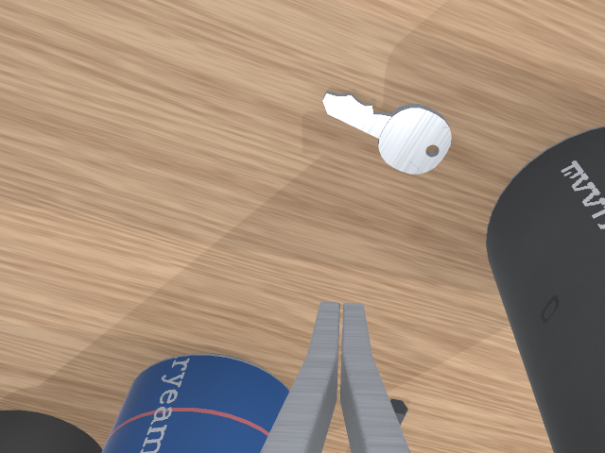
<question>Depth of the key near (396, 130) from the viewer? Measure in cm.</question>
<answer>That's 15.8 cm.</answer>
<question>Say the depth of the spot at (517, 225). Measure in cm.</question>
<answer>That's 15.0 cm.</answer>
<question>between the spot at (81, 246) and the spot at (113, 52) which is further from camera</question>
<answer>The spot at (81, 246) is further away.</answer>
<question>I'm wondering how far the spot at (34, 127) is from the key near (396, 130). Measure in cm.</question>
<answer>Looks like 11.0 cm.</answer>
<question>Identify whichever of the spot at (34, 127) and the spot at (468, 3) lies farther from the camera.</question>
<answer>The spot at (34, 127), by depth.</answer>
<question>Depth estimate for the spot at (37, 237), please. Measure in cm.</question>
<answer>It's about 19.5 cm away.</answer>
